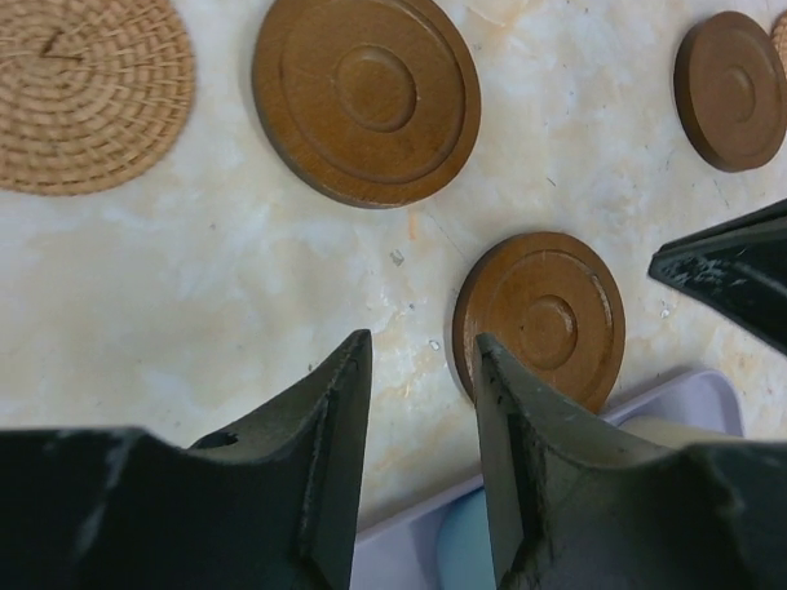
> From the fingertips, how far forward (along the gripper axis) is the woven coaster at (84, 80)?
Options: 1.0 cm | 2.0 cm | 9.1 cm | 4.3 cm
9.1 cm
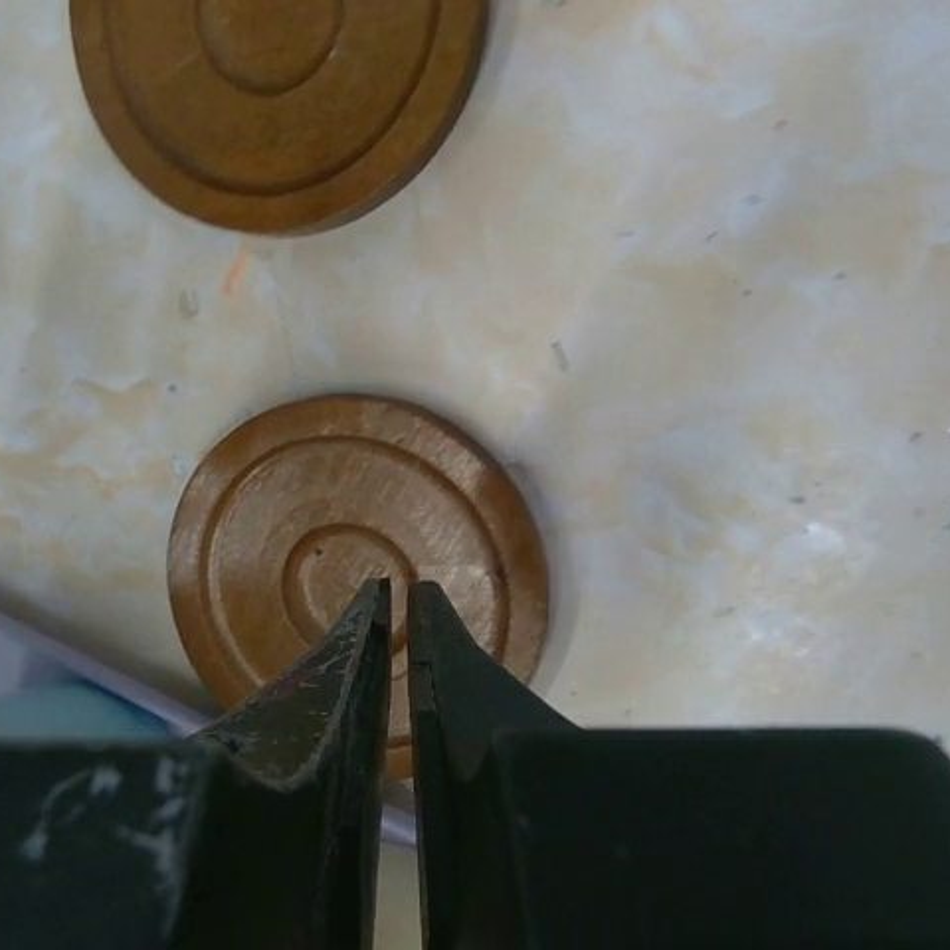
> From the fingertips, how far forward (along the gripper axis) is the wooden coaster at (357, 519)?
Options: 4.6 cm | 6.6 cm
4.6 cm
